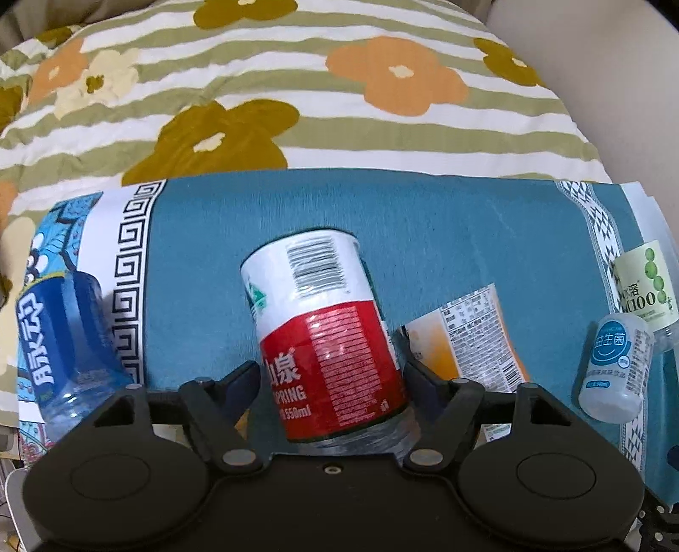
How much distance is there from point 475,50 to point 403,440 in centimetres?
89.0

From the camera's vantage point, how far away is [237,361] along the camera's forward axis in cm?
17.5

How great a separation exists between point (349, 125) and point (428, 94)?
197mm

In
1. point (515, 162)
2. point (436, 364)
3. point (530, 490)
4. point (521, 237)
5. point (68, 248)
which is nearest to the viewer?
point (530, 490)

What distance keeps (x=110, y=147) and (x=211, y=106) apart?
0.194 meters

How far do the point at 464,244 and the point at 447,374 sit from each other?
0.111 metres

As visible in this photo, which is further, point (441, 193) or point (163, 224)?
point (441, 193)

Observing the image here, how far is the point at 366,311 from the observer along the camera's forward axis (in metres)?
0.135

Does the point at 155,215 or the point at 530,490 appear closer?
the point at 530,490

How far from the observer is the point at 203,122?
431 mm

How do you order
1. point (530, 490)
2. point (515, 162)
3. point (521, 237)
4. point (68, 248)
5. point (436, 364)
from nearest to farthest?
point (530, 490) < point (436, 364) < point (68, 248) < point (521, 237) < point (515, 162)

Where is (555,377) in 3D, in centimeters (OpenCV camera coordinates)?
(17.2, 6.3, 19.4)

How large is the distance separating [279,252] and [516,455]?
0.115 m

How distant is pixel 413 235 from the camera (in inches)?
8.21

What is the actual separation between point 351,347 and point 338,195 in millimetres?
125

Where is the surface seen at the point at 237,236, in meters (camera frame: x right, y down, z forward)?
(-0.061, -0.038, 0.195)

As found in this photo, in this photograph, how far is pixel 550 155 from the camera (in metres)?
0.446

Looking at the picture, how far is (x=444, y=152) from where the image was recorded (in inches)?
18.03

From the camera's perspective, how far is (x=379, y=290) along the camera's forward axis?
0.195m

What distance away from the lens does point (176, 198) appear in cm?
19.9

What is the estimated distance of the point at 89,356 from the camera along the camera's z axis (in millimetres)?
119

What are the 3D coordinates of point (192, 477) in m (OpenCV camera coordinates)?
(-0.028, 0.036, 0.051)

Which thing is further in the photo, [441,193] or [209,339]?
[441,193]
